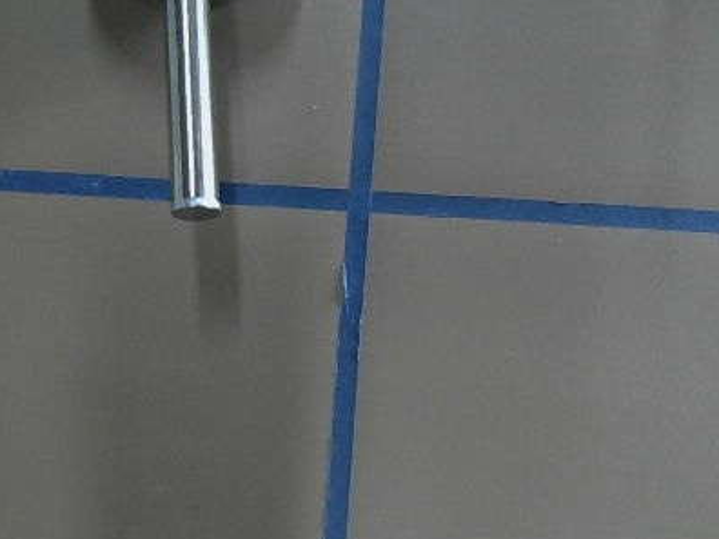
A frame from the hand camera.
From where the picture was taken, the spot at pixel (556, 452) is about 14.1in away.
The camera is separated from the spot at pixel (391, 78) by 15.0in.
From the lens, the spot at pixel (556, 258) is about 14.5in away.
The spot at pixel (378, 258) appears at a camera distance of 14.7in.
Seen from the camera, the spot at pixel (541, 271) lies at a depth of 14.5in.
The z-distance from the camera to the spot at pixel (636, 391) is 14.1in.
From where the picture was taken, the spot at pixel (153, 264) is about 14.9in away.
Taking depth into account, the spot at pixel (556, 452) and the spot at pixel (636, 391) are 1.7in apart.
